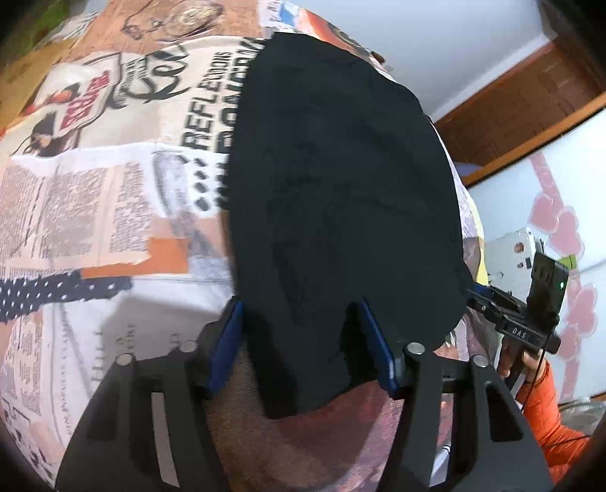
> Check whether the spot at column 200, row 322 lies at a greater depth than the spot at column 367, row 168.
no
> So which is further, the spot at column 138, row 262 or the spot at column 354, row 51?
the spot at column 354, row 51
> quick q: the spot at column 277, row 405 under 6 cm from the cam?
no
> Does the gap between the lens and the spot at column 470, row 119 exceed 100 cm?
yes
